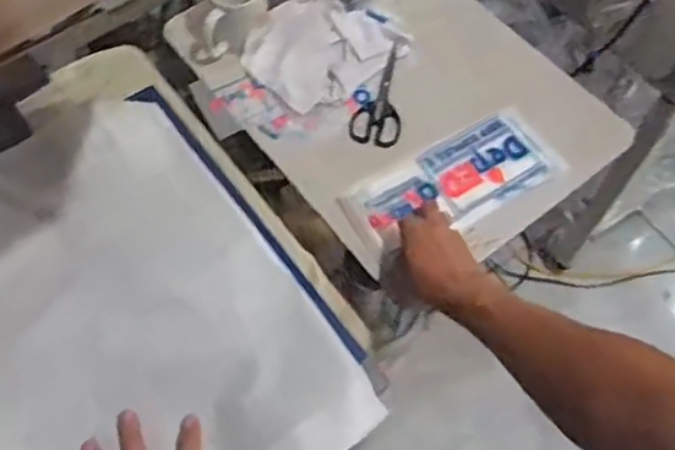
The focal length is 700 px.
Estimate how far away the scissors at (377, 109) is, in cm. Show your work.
Edges: (394, 41), (394, 145)
Physical span across the view ≈ 14.1 cm
Span in the image = 145 − 41 = 104 px
Depth = focal length × physical span / span in the image = 700 × 14.1 / 104 = 94.9 cm
